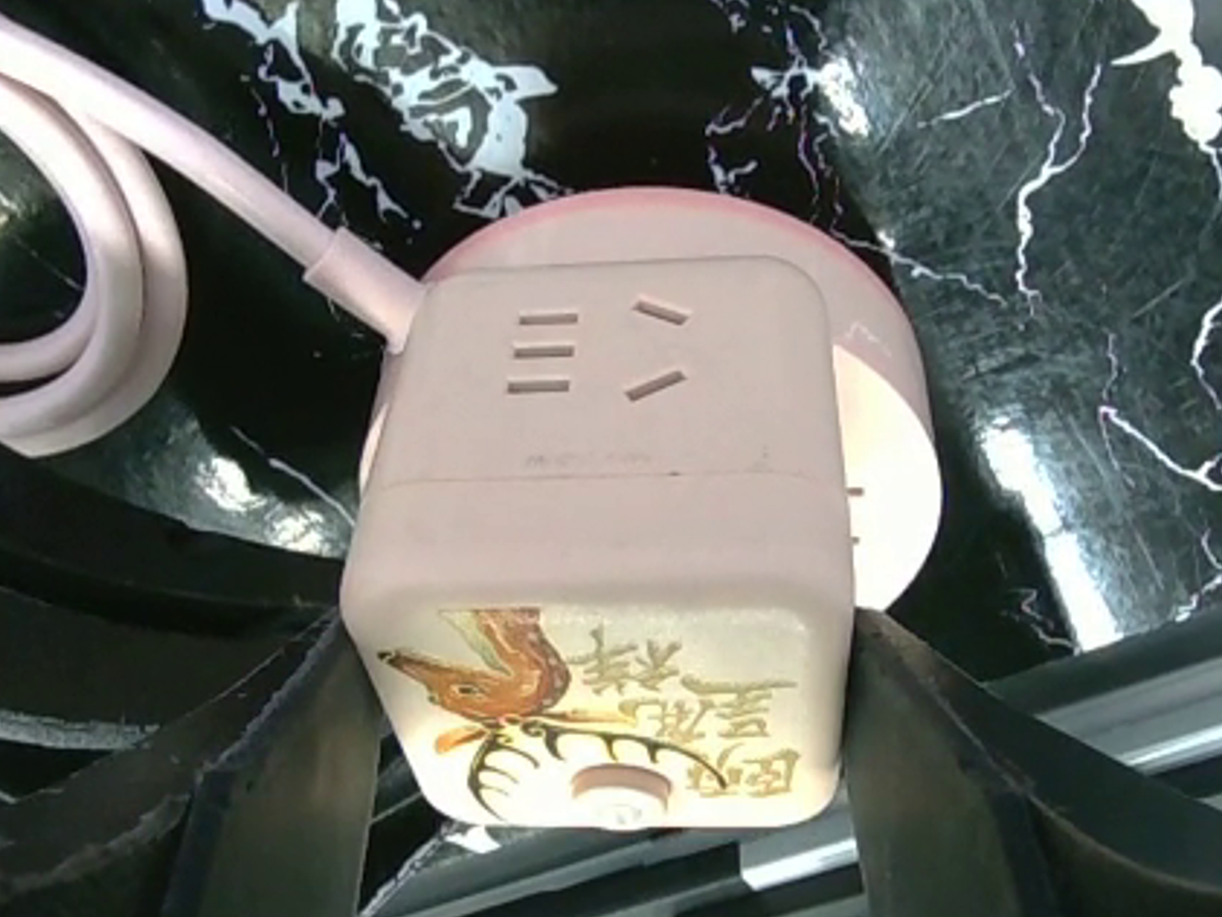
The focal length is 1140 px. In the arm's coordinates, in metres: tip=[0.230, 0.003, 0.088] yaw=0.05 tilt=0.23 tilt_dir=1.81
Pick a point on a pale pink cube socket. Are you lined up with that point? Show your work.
Pale pink cube socket: at (599, 506)
Spot straight below the gripper: (610, 633)
Offset right in the image ≈ 0.001 m
Offset up in the image ≈ 0.030 m
Image right, in the arm's axes = (cos(yaw), sin(yaw)) = (cos(0.05), sin(0.05)) = (0.999, 0.050)
Image up, in the arm's axes = (-sin(yaw), cos(yaw)) = (-0.050, 0.999)
Move = offset right × image right + offset up × image up = 0.001 × (0.999, 0.050) + 0.030 × (-0.050, 0.999) = (-0.001, 0.030) m
New position = tip + move = (0.230, 0.003) + (-0.001, 0.030) = (0.229, 0.033) m
Distance to move = √((-0.001)² + 0.030²) = 0.030 m
Lined up (within 0.02 m)? 0.030 ≥ 0.02, so no
